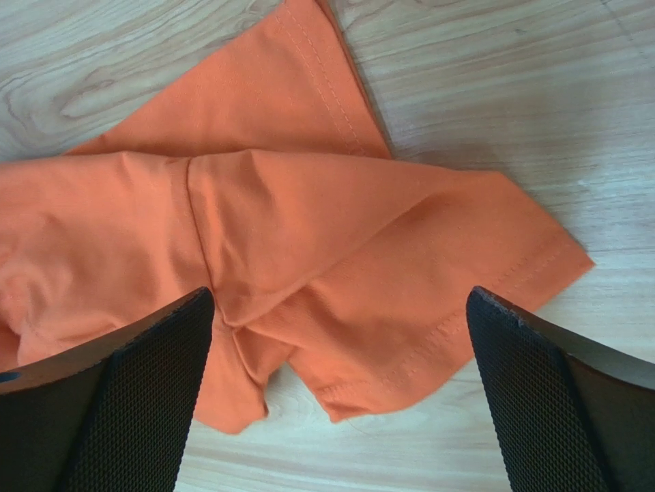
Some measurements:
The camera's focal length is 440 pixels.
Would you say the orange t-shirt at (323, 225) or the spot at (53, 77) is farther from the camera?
spot at (53, 77)
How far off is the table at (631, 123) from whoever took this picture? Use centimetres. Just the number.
15.4
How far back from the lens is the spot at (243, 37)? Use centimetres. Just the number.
19.9
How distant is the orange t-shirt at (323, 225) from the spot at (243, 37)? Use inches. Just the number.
3.7
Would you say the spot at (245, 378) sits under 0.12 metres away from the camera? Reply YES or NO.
NO
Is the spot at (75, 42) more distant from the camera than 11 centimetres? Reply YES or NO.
YES
